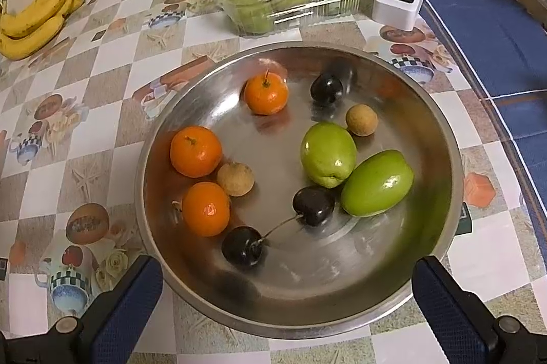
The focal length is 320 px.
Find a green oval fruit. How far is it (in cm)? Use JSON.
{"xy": [382, 180], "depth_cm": 19.4}
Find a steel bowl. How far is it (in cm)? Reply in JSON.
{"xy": [338, 275], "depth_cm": 20.1}
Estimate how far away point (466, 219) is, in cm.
20.5
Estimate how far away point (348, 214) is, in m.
0.204
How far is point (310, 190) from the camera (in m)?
0.210
